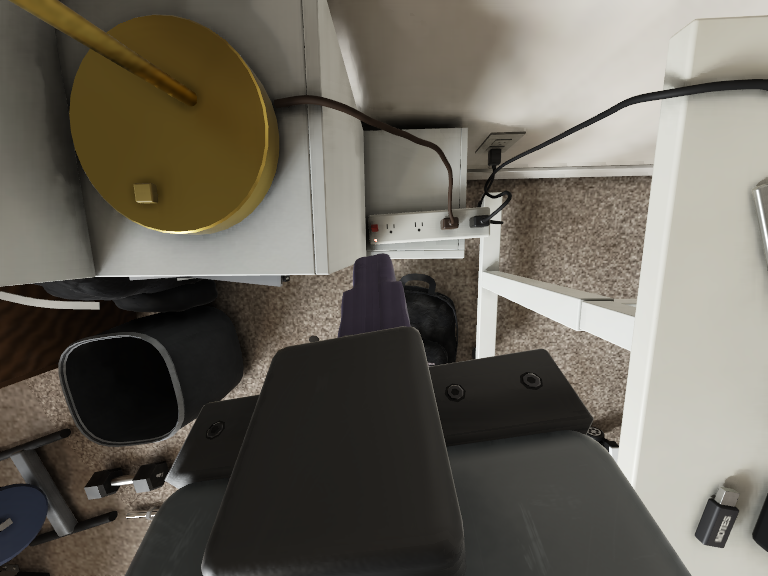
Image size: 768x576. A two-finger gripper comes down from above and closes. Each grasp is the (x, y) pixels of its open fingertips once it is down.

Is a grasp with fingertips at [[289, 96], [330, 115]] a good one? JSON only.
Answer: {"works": false, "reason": "slips"}

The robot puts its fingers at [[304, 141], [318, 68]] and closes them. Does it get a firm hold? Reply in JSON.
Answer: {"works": true}

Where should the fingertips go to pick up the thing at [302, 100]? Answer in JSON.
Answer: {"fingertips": [[308, 86], [311, 124]]}

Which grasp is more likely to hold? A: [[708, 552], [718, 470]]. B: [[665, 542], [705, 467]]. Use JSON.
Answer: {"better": "A", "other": "misses"}

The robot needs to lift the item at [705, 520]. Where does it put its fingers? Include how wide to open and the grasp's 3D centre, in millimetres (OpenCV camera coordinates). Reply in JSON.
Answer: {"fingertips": [[695, 547], [734, 477]], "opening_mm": 73, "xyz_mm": [286, 194, 238]}

